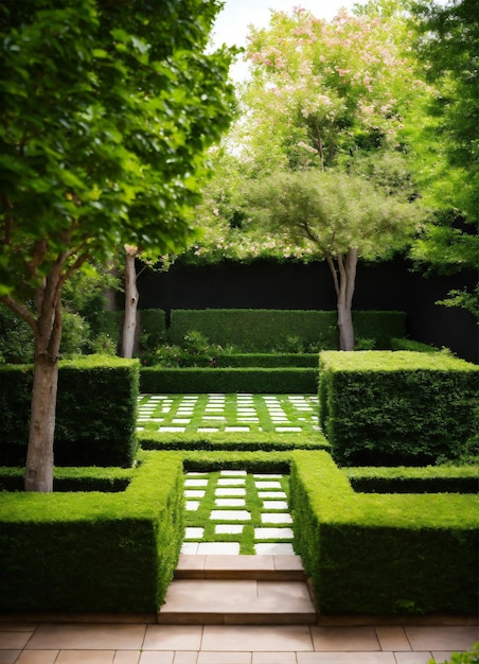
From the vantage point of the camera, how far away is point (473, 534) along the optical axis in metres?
5.10

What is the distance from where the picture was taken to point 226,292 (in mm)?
19547

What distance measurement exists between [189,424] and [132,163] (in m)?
7.86

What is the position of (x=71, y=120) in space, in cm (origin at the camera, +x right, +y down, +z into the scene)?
(-105, -132, 402)

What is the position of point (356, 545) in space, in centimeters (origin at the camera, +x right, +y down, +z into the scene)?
(93, 169, 511)

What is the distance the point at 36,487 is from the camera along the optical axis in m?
6.20

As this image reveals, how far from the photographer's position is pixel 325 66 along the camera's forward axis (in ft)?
61.3

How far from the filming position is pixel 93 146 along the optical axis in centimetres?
408

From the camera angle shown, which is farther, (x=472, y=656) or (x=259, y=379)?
(x=259, y=379)

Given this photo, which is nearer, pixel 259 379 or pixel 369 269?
pixel 259 379

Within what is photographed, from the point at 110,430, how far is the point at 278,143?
520 inches

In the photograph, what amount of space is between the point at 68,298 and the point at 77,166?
32.9 ft

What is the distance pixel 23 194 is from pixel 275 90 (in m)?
15.7

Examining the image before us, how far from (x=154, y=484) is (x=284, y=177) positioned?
35.7 ft

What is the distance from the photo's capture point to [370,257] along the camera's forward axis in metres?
16.9

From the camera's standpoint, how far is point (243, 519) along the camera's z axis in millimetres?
7047

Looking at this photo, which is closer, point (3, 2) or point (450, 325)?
point (3, 2)

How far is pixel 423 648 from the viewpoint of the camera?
4.76 m

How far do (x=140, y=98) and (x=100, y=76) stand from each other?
37cm

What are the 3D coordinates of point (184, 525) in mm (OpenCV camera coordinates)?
(-572, 2029, 6762)

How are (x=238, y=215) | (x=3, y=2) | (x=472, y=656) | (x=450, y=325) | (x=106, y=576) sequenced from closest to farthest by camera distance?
(x=472, y=656)
(x=3, y=2)
(x=106, y=576)
(x=450, y=325)
(x=238, y=215)

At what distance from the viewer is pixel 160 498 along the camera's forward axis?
5625 millimetres

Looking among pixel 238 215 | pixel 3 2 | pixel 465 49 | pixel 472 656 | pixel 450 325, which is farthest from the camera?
pixel 238 215
